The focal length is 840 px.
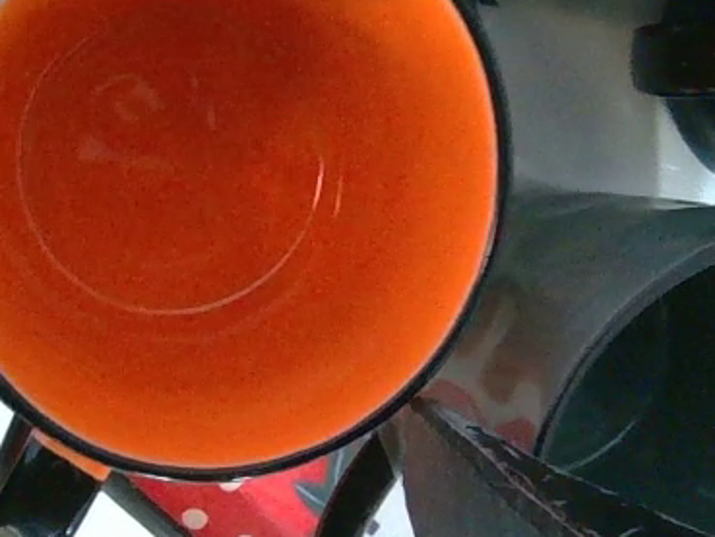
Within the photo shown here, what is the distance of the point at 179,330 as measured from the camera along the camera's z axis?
0.179 meters

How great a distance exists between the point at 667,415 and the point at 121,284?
14.7 cm

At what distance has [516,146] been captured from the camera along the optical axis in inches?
9.00

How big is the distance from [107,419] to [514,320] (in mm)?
78

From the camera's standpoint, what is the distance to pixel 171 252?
0.190 metres

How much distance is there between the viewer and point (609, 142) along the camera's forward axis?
9.27 inches

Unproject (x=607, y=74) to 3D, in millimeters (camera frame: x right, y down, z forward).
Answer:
(61, -49, 231)

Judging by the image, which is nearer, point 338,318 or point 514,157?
point 338,318

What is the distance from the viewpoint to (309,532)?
22.9 cm

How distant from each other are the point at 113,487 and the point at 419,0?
0.454ft

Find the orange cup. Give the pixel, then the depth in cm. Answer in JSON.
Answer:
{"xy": [212, 161], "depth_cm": 19.3}

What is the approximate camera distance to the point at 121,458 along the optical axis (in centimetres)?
12.0

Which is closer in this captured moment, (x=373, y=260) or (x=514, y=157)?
(x=373, y=260)

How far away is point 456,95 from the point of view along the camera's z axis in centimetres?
13.0

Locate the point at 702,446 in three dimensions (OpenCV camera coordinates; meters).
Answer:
(0.083, 0.044, 0.223)

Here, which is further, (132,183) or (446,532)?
(132,183)

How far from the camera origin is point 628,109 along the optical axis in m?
0.235

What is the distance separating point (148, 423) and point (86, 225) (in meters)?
0.063
